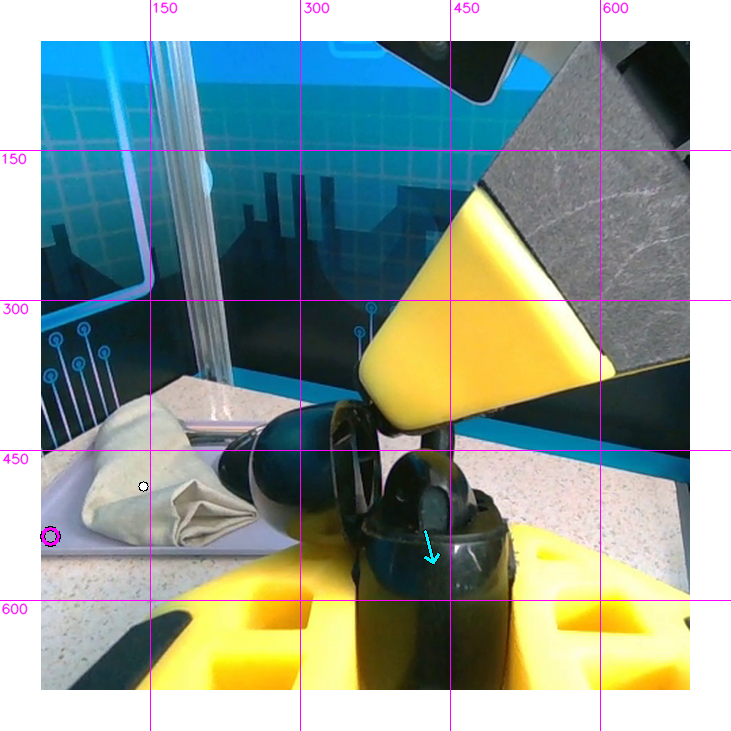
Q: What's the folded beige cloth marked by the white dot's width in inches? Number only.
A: 5.1
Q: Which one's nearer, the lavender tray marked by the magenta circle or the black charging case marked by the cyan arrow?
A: black charging case
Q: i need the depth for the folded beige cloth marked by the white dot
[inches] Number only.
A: 20.8
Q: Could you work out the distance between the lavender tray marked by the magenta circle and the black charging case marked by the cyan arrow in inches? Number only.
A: 22.6
